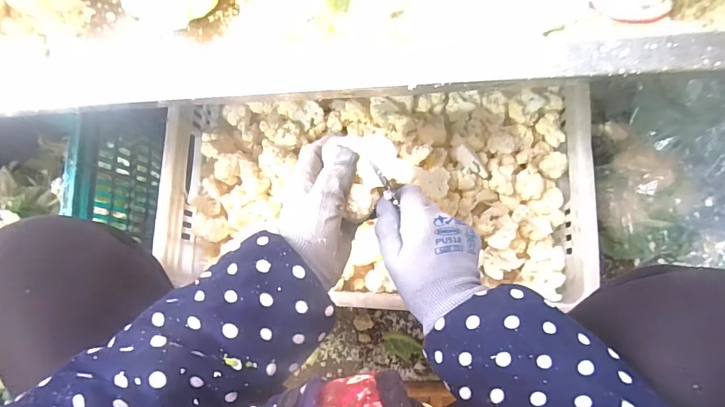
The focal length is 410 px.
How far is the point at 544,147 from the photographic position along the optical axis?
1.660 feet

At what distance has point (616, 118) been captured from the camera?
598 mm

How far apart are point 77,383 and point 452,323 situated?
0.236 meters

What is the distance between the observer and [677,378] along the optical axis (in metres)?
0.269

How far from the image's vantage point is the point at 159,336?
0.825 feet

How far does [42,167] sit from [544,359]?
2.817 feet

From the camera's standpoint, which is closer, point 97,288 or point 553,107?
point 97,288

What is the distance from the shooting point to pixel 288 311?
0.928 ft

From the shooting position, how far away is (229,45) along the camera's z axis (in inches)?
17.49

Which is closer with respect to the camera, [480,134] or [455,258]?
[455,258]

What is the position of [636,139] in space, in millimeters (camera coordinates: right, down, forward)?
(392, -90, 579)

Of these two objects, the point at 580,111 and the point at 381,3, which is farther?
the point at 580,111

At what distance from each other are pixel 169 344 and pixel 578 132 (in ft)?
1.514

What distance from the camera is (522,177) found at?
0.488 metres

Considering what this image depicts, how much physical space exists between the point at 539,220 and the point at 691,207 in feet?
0.877

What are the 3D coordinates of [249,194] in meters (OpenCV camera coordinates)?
(-0.143, -0.011, 0.517)

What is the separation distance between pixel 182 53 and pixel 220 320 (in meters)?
0.323

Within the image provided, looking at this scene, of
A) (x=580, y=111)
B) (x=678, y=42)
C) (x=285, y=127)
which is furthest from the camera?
(x=285, y=127)

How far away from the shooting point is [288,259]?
291 millimetres

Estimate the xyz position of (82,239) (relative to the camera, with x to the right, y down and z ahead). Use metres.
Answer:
(-0.262, 0.035, 0.383)

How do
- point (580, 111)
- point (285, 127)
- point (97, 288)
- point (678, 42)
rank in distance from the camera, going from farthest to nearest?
point (285, 127), point (580, 111), point (97, 288), point (678, 42)

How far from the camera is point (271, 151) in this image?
1.663 ft

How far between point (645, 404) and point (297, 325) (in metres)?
0.227
